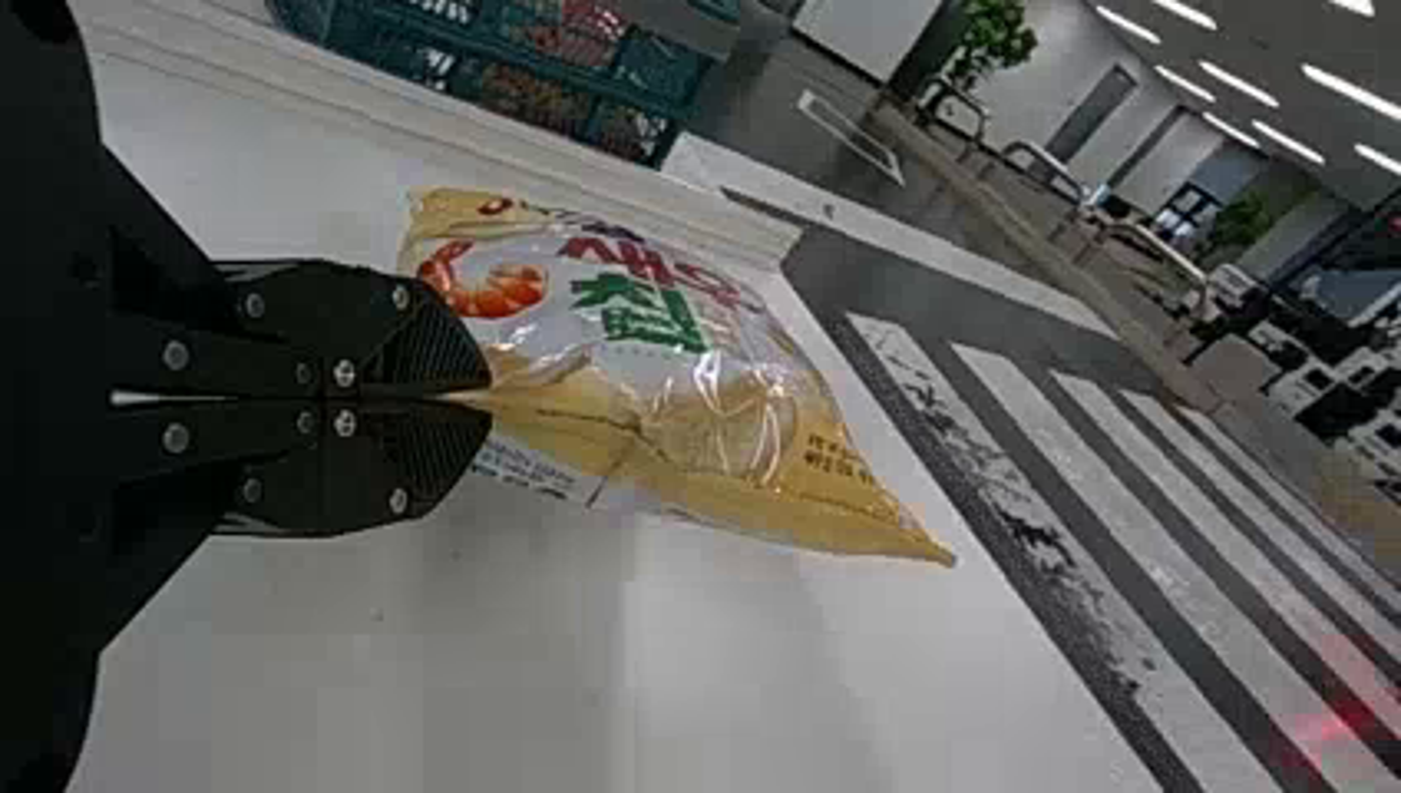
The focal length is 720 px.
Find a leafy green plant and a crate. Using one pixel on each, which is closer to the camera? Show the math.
Leafy green plant: at (999, 41), depth ≈ 775.4 cm
Crate: at (546, 61), depth ≈ 52.4 cm
Compare the depths: 52.4 < 775.4
Closer to the camera: crate
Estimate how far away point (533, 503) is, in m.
0.31
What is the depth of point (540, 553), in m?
0.29
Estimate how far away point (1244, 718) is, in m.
2.18
